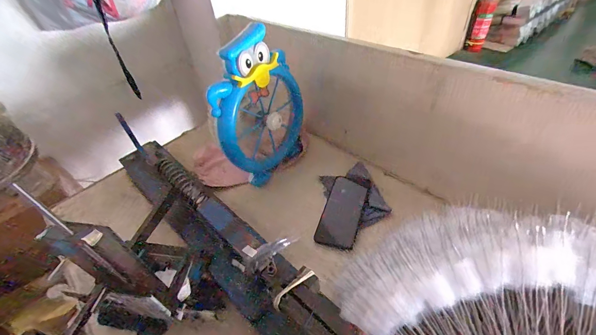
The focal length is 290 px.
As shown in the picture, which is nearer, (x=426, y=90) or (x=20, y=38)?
(x=426, y=90)

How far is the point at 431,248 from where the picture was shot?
0.38m

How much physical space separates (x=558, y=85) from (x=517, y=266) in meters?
0.23

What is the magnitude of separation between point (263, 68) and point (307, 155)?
244mm

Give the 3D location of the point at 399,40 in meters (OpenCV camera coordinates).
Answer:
(0.666, -0.828, 1.901)

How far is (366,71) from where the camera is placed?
0.57 metres

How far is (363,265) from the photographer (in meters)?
0.42

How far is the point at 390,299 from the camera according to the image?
1.147ft

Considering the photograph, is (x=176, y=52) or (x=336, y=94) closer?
(x=336, y=94)

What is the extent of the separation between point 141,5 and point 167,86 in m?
0.33

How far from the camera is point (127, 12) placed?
696mm

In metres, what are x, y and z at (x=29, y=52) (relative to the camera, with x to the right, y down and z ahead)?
(-0.535, -0.228, 0.577)

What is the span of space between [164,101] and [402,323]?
1014mm

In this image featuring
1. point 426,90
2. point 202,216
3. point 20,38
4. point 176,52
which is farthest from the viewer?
point 176,52

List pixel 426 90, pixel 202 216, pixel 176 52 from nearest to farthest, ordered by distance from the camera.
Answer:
1. pixel 202 216
2. pixel 426 90
3. pixel 176 52

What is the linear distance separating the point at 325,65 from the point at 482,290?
1.603ft

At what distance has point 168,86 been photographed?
1036 millimetres

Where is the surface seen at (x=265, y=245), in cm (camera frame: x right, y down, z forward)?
(-4.1, 10.0, 37.0)

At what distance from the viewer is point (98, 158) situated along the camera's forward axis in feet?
3.61

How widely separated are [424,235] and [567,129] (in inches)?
9.13

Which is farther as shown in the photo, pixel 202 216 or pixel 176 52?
pixel 176 52

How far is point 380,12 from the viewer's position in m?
1.80

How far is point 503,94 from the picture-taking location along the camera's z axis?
0.42 meters
